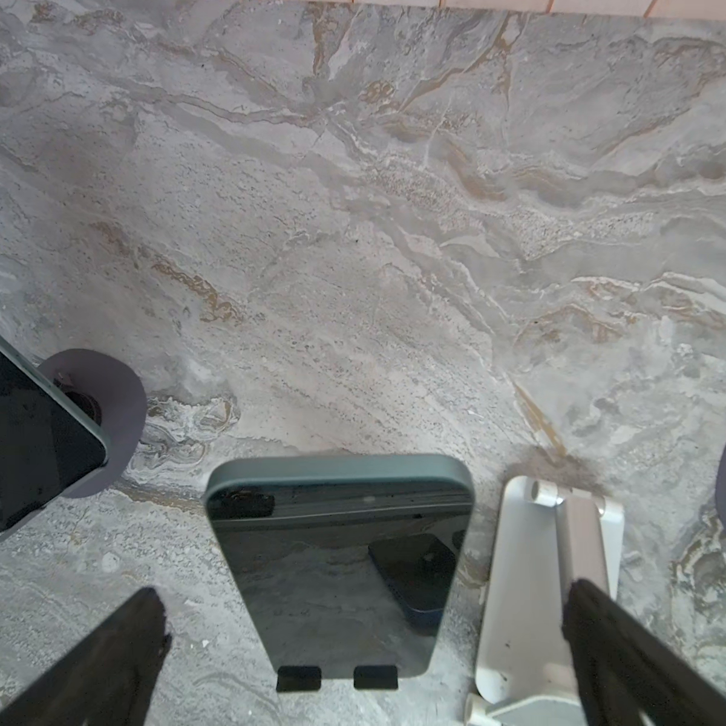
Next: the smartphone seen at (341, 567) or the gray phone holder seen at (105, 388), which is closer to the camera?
The smartphone.
